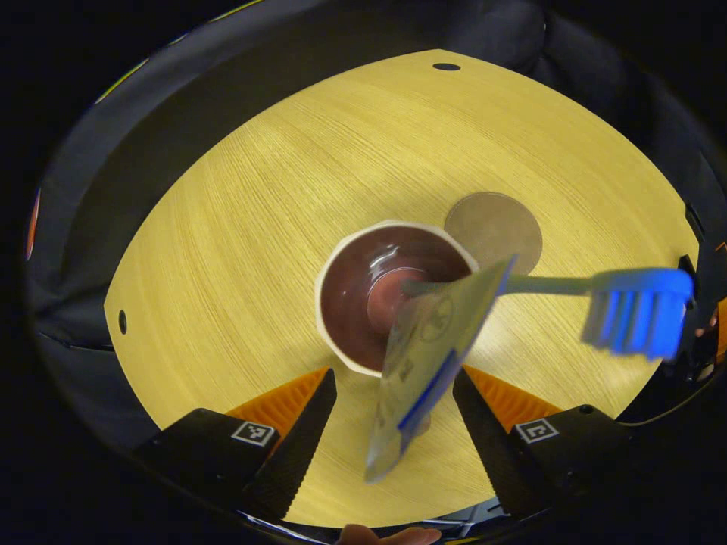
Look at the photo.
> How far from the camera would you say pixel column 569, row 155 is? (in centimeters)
Pixel column 569, row 155 is at a depth of 18.7 cm.
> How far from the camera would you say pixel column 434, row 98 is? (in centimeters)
Pixel column 434, row 98 is at a depth of 24.9 cm.
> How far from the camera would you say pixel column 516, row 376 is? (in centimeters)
Pixel column 516, row 376 is at a depth of 16.2 cm.
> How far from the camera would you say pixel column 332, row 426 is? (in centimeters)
Pixel column 332, row 426 is at a depth of 18.5 cm.
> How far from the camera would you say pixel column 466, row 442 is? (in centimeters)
Pixel column 466, row 442 is at a depth of 15.9 cm.
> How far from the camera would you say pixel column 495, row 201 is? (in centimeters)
Pixel column 495, row 201 is at a depth of 19.9 cm.
